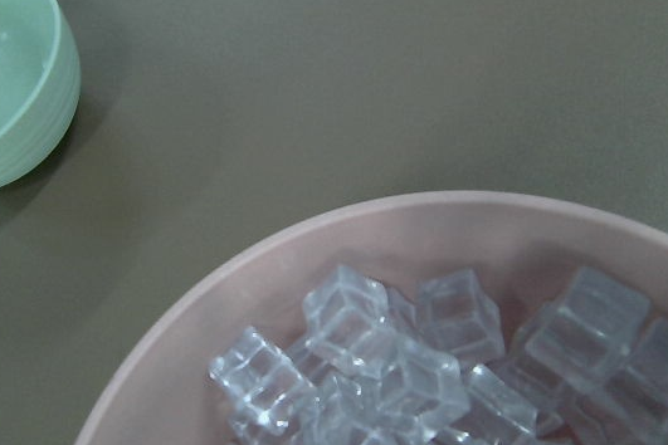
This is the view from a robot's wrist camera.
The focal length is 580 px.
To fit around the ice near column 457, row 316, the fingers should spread 24 mm.
